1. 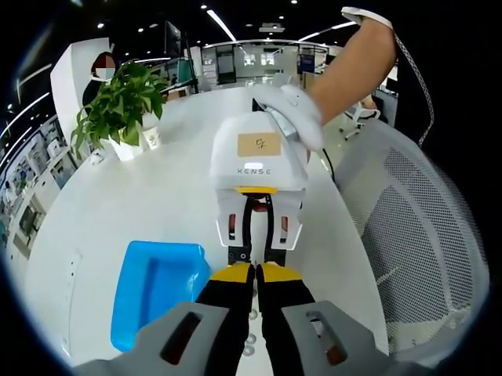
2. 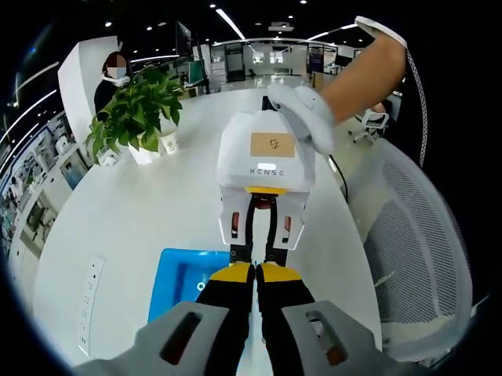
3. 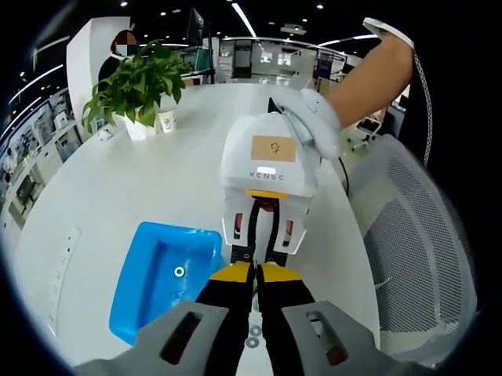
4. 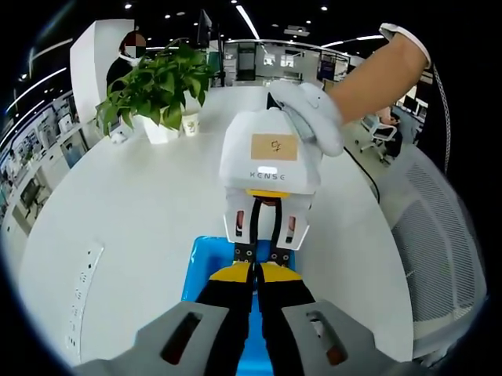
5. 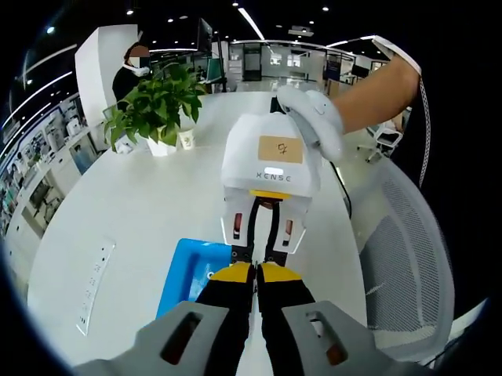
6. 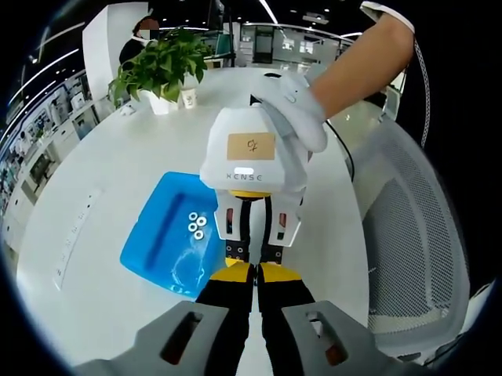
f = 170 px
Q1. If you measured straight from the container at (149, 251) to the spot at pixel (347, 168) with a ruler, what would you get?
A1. roughly 17.3 inches

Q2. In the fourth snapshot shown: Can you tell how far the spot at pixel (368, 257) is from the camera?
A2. Looks like 8.4 inches.

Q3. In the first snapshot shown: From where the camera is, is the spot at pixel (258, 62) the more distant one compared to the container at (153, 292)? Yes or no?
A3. Yes.

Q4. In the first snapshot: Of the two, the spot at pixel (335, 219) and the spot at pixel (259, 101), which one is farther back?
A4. The spot at pixel (335, 219), I'd say.

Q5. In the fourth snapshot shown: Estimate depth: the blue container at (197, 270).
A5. Looks like 6.9 inches.

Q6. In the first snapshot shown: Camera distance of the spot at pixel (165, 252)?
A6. Its depth is about 7.5 inches.

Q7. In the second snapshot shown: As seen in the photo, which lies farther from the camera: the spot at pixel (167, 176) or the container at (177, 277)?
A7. That's the spot at pixel (167, 176).

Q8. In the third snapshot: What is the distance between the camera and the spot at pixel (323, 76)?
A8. I'd estimate 165.7 inches.

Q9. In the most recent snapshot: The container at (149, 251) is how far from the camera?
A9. Roughly 8.0 inches.

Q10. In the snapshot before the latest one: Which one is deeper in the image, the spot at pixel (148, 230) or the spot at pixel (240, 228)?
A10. That's the spot at pixel (148, 230).

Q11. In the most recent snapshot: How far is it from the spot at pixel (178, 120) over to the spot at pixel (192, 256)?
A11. Estimated: 18.3 inches.

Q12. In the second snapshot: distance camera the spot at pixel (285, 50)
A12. Roughly 152.9 inches.

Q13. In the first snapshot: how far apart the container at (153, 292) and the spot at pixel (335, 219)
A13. Close to 12.4 inches.

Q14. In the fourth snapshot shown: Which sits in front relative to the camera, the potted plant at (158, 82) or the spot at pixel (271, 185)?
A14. Going with the spot at pixel (271, 185).

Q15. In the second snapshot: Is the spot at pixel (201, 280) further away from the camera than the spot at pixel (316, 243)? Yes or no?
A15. No.

